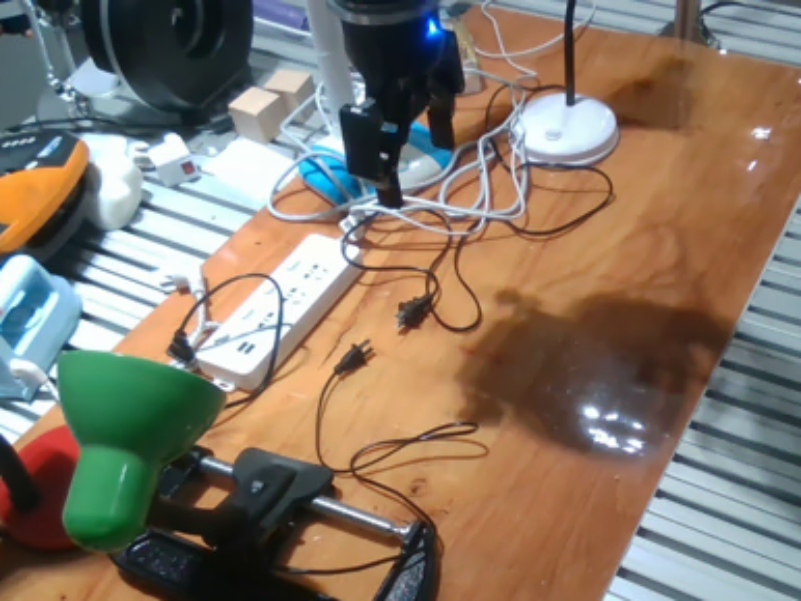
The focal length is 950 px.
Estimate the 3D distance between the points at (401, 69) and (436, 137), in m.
0.130
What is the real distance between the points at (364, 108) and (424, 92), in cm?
7.7
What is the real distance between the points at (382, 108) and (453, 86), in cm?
10.6
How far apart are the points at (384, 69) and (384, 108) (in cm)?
3.3
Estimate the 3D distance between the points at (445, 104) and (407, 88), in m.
0.072
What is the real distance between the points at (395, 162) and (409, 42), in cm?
10.0
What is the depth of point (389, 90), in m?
0.744
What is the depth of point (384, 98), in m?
0.744
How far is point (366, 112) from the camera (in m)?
0.727
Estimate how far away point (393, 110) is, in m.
0.757
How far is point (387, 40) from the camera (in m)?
0.710
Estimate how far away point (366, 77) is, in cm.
73.8
